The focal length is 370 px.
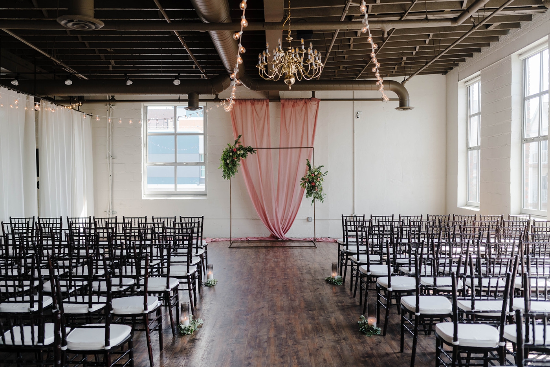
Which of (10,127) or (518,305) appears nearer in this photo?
(518,305)

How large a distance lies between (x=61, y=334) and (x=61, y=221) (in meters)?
4.28

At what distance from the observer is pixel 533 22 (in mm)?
6641

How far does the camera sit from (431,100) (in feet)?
33.1

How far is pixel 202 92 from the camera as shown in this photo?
8383mm

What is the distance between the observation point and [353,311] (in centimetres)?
462

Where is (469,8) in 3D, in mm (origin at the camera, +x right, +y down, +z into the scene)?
(2598, -2335, 5012)

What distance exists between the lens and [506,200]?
24.1 feet

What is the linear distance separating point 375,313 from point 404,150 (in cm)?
664

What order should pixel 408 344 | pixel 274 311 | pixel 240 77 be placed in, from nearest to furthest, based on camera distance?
pixel 408 344
pixel 274 311
pixel 240 77

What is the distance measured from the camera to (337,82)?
8875mm

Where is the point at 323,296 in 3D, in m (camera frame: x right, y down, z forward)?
(0.68, 1.58, 5.23)

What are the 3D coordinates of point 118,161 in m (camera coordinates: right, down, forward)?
(-4.34, -0.62, 10.42)

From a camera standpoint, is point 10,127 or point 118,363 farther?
point 10,127

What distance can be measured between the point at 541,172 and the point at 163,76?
28.2 ft

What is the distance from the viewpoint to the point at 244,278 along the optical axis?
6199 mm

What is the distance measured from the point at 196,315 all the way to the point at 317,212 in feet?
20.4

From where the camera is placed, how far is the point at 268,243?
948cm

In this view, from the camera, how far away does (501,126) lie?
753 cm

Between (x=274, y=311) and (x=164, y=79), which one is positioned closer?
(x=274, y=311)

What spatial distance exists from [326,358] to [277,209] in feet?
21.7

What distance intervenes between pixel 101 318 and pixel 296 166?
684 cm

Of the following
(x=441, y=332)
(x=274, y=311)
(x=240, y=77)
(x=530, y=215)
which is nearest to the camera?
(x=441, y=332)
